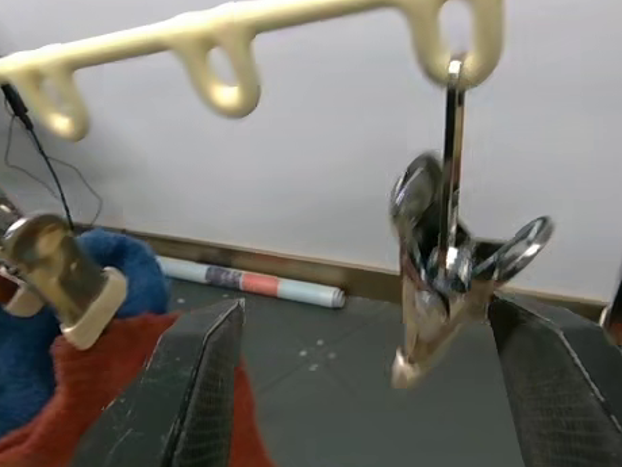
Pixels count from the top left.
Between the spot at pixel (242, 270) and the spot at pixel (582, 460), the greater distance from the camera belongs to the spot at pixel (242, 270).
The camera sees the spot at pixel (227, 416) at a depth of 3.4 inches.
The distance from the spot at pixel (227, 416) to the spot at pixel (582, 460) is 2.1 inches.
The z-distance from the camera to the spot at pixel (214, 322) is 3.4 inches.
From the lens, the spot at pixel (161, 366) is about 2.9 inches away.
